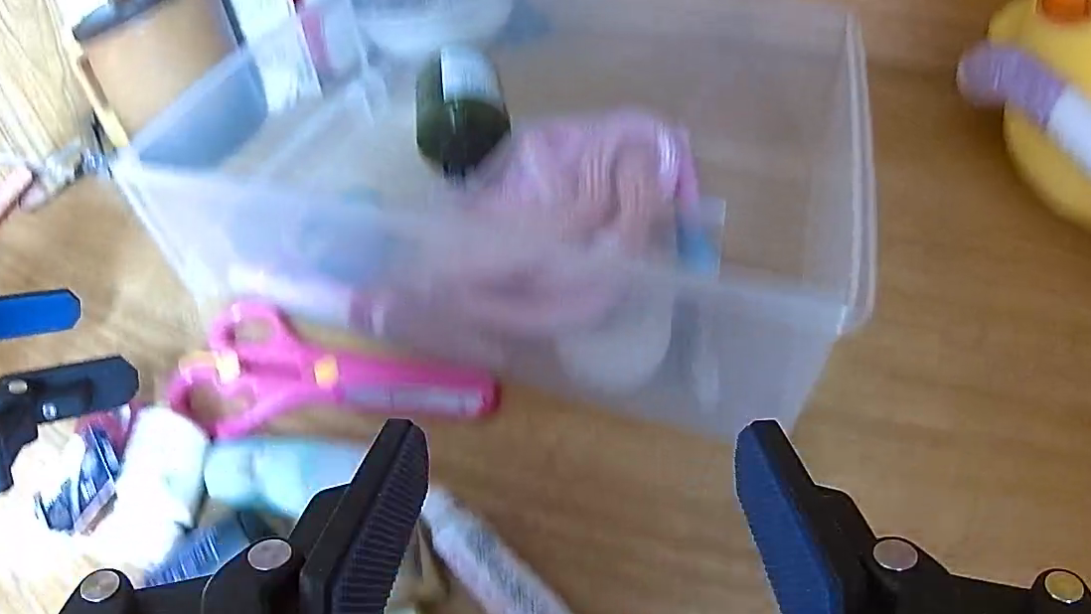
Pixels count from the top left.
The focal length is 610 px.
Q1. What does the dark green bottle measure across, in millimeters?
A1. Around 39 mm.

